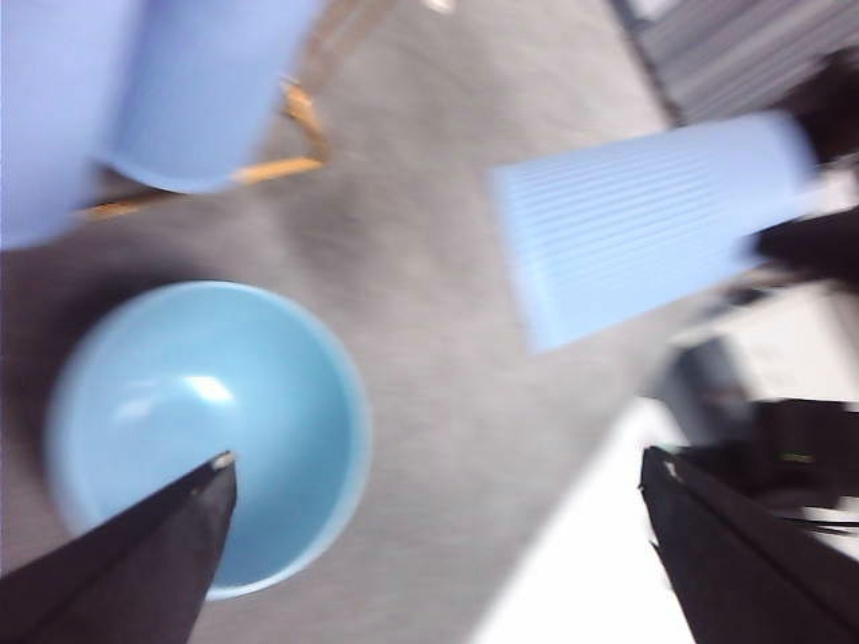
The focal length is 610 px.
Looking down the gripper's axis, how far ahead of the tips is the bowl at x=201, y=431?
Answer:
about 13.4 cm
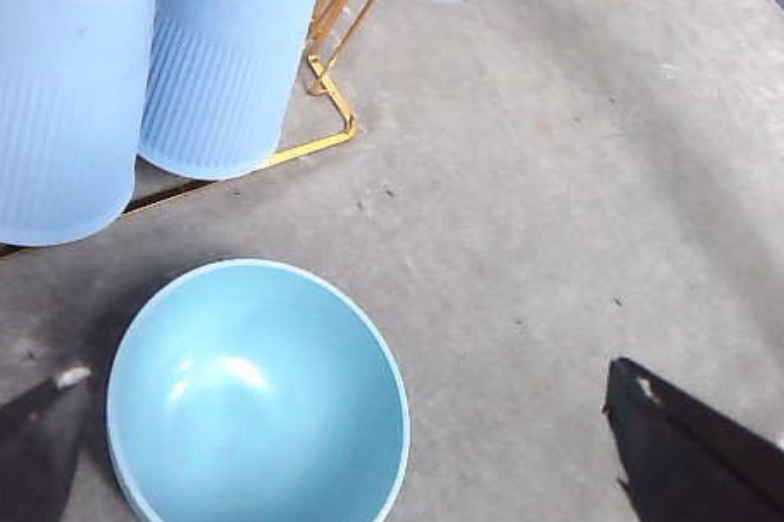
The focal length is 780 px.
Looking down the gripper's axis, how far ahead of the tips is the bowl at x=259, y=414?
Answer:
about 18.1 cm
